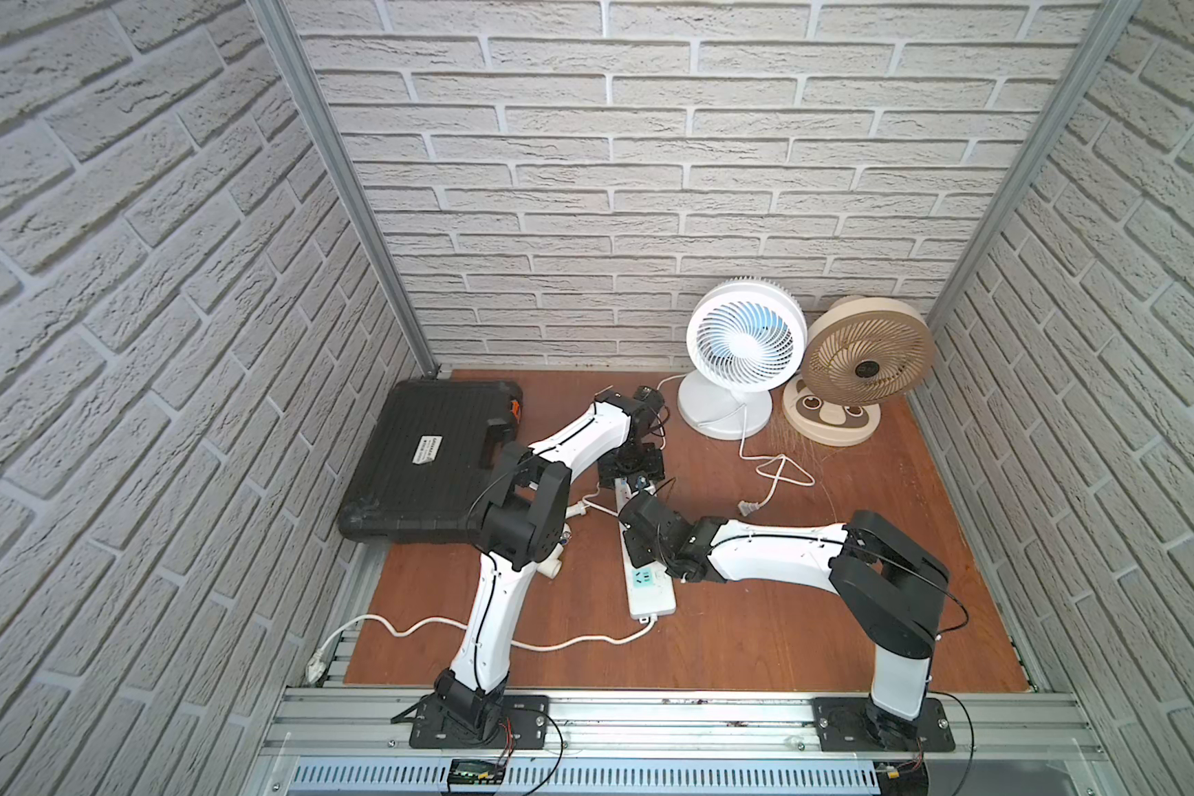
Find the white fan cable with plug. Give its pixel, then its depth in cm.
(777, 468), 92.8 cm
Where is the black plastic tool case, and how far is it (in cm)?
(434, 451), 98.1 cm
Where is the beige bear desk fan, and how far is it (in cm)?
(861, 353), 91.9 cm
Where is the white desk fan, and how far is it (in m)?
(745, 338), 0.905 m
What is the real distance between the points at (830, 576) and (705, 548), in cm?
18.5
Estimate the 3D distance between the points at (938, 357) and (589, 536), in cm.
88.2
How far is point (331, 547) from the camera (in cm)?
89.3
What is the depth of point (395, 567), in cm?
91.1
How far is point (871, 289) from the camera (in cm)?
109.2
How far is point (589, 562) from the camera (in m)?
0.925
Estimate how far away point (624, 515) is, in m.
0.718
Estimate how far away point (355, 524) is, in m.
0.888
